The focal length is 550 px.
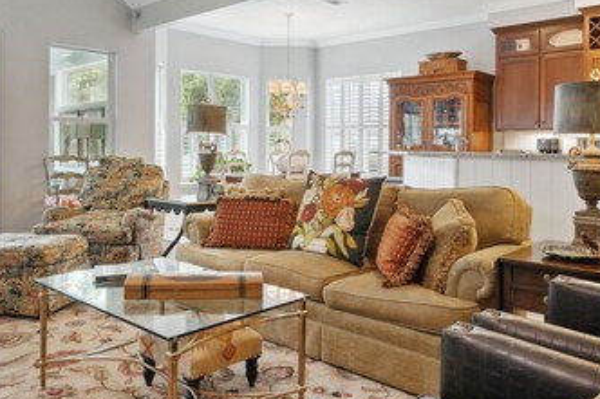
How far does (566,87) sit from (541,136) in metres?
4.64

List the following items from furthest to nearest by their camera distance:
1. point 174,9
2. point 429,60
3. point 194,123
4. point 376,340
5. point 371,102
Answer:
point 371,102 → point 429,60 → point 174,9 → point 194,123 → point 376,340

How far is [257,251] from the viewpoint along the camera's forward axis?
354 cm

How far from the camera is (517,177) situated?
14.3 ft

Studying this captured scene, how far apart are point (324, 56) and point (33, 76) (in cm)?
506

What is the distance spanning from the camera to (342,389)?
8.82 feet

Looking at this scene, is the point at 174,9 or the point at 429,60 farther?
the point at 429,60

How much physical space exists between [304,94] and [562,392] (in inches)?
288

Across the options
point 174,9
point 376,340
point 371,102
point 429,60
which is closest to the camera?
point 376,340

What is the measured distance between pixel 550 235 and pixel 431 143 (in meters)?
3.49

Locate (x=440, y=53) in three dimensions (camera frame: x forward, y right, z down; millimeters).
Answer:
(7468, 1916, -2027)

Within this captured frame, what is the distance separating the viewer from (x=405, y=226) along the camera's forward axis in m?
2.90

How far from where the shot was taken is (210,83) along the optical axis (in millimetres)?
8709

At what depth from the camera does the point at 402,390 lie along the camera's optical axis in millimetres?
2676

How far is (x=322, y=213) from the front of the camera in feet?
11.3

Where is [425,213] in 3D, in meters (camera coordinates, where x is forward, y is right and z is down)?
(3.16, 0.70, 0.07)

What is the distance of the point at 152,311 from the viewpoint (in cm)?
224

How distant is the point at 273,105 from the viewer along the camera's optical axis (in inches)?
366

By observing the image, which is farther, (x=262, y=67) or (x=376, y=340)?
(x=262, y=67)

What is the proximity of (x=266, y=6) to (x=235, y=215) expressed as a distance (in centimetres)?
427

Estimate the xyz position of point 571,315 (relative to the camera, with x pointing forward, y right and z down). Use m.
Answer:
(2.04, 0.96, 0.40)

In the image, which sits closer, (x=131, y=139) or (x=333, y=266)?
(x=333, y=266)

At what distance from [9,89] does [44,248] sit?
117 inches
